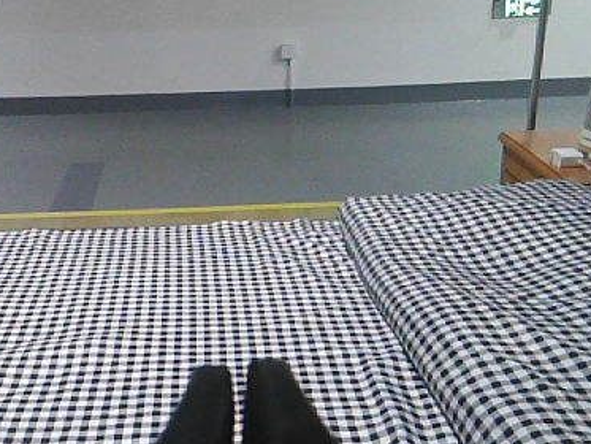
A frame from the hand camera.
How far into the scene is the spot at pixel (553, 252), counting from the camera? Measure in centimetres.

Approx. 119.0 centimetres.

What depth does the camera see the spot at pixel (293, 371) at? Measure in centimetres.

Approx. 100.5 centimetres.

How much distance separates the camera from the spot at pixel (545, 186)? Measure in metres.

Approx. 1.459 metres.

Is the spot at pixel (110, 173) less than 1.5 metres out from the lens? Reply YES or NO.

NO.

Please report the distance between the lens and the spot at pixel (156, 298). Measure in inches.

Approx. 47.5 inches.

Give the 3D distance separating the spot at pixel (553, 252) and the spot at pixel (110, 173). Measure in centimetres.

Approx. 256.5 centimetres.

